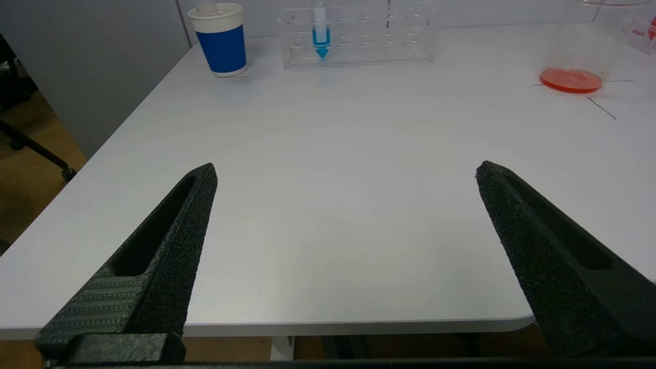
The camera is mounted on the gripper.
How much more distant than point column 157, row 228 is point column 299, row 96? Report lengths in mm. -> 370 mm.
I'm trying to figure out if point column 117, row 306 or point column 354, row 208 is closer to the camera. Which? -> Point column 117, row 306.
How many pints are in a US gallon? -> Eight pints
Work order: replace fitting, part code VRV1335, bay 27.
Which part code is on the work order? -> The part code is VRV1335.
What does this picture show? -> A robot gripper's two dark jaws are open over a white table, with a blue and white cup, a clear rack holding a tube with blue in it, and a clear container with red liquid toward the back.
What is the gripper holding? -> The gripper isn't holding anything.
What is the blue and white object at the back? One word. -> Cup
